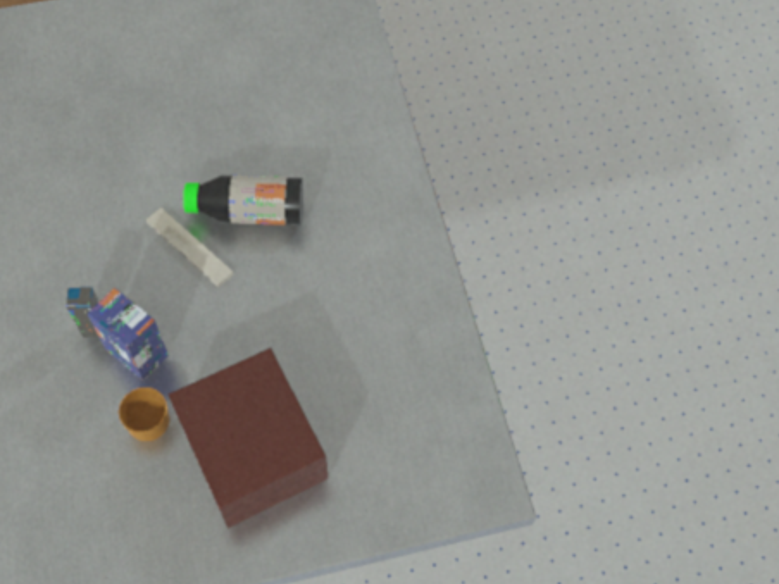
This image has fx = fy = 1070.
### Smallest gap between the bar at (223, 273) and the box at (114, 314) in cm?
8.3 cm

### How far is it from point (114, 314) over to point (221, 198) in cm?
16.8 cm

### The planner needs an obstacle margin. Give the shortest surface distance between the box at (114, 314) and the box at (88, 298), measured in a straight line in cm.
0.9 cm

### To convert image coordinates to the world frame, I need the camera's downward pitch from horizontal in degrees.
63°

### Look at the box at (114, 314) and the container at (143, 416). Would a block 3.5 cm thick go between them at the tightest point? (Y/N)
N

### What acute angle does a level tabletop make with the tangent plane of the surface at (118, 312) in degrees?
0°

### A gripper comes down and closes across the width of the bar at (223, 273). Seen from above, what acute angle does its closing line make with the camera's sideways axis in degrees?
50°

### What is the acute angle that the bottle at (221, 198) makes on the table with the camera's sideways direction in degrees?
2°

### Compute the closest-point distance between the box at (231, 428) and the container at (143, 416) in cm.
0.6 cm

